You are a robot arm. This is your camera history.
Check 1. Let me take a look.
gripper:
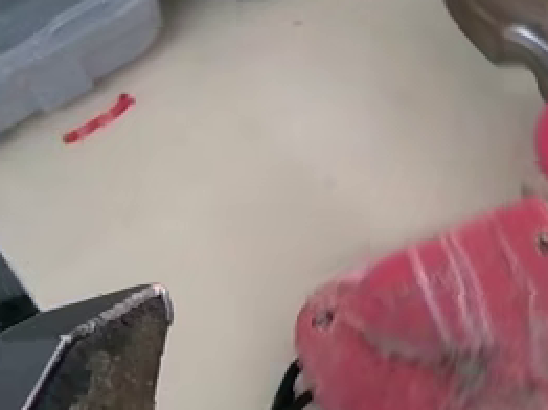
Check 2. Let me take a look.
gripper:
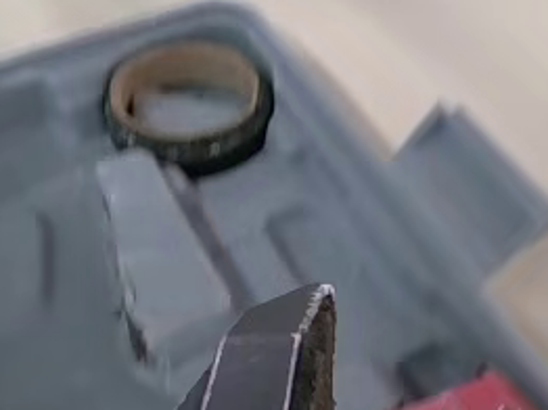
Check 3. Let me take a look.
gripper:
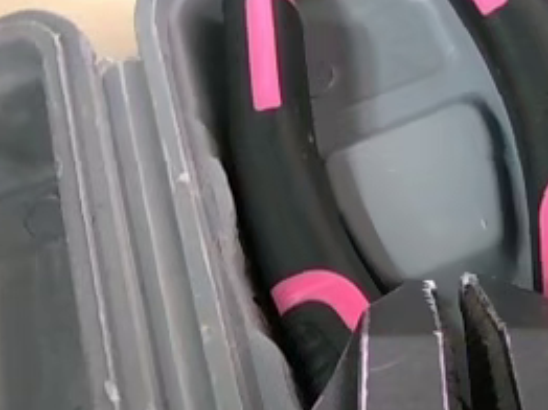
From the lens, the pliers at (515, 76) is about 11.4cm away.
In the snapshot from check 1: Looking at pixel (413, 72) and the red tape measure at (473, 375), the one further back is pixel (413, 72).
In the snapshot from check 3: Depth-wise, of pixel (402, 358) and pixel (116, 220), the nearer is pixel (402, 358).
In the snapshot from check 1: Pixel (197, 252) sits 18.8cm from the camera.
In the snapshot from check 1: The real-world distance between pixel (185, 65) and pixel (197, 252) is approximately 5.5cm.
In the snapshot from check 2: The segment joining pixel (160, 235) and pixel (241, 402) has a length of 11.5cm.
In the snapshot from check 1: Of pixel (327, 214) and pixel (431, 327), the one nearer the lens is pixel (431, 327).
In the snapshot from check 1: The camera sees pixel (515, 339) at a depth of 14.9cm.
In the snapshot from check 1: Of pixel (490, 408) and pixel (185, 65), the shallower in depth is pixel (490, 408).
